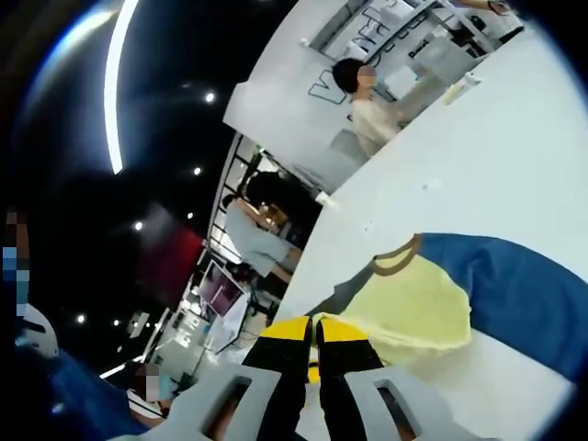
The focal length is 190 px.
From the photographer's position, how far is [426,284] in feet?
0.90

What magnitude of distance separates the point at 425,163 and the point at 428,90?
5.430 ft

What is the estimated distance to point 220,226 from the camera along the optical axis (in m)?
5.52

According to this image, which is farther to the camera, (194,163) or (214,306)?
(194,163)

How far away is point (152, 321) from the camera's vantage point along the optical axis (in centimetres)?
397.8

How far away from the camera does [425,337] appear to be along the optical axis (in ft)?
0.70

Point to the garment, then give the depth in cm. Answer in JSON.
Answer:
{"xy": [404, 308], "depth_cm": 28.7}

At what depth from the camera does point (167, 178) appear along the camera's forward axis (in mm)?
2828

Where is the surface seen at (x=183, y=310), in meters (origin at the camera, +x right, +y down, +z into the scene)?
(-3.534, 2.359, 4.505)

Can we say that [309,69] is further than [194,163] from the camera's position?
No

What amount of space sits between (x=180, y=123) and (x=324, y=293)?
10.277ft

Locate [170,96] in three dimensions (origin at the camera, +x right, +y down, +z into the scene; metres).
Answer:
(-1.781, -1.763, 1.652)

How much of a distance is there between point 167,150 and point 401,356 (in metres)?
3.52

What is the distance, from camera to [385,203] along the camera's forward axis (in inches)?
23.12

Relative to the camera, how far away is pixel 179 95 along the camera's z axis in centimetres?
175.1

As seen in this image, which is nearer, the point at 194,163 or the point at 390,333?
the point at 390,333

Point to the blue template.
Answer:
[514, 295]

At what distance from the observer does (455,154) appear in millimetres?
371

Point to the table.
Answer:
(478,164)

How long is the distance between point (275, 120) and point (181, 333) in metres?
5.83
